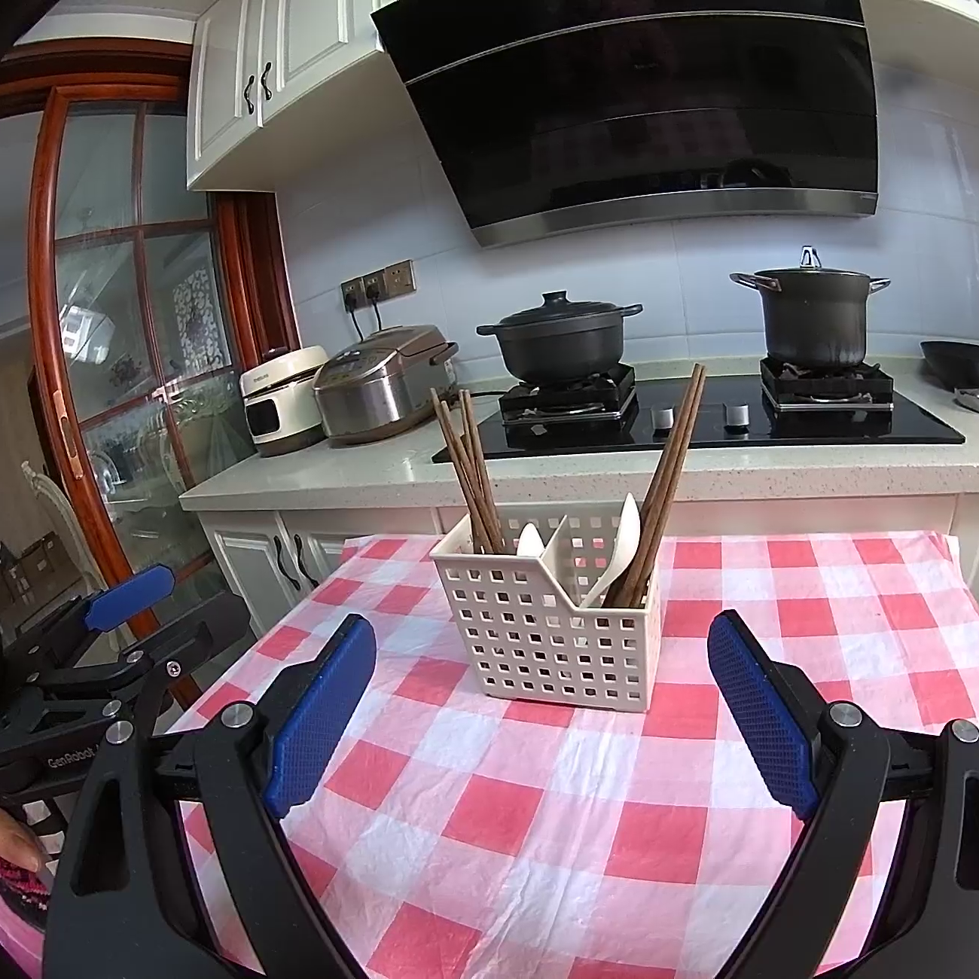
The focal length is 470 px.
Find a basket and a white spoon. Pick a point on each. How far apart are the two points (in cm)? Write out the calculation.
Basket: pixel (525, 630), depth ≈ 31.9 cm
White spoon: pixel (629, 518), depth ≈ 30.4 cm
Gap across the image ≈ 10.6 cm
Depth gap = 31.9 - 30.4 = 1.5 cm
Distance = sqrt(gap across the image^2 + depth gap^2) = sqrt(10.6^2 + 1.5^2) = 10.7 cm
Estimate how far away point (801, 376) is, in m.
0.630
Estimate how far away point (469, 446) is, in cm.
38.0
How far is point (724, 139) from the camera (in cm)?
63.8
